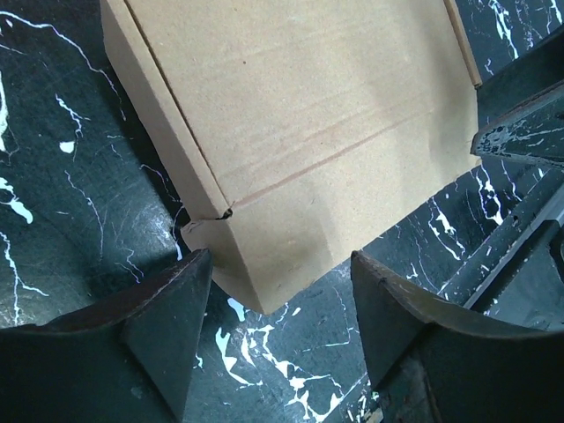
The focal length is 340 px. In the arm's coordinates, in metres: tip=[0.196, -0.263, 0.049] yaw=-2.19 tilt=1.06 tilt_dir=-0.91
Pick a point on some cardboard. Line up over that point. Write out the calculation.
Cardboard: pixel (304, 122)
Where the gripper would land: (278, 259)
Offset right in the image ≈ 0.005 m
Offset up in the image ≈ 0.059 m
Image right, in the arm's axes = (cos(yaw), sin(yaw)) = (cos(-2.19), sin(-2.19)) = (-0.580, -0.814)
Image up, in the arm's axes = (-sin(yaw), cos(yaw)) = (0.814, -0.580)
Move = offset right × image right + offset up × image up = 0.005 × (-0.580, -0.814) + 0.059 × (0.814, -0.580) = (0.045, -0.038) m
Goal = tip + move = (0.196, -0.263) + (0.045, -0.038) = (0.241, -0.301) m
Length of the move = √(0.045² + (-0.038)²) = 0.059 m
Lined up before the move (within 0.02 m)? 0.059 ≥ 0.02, so no
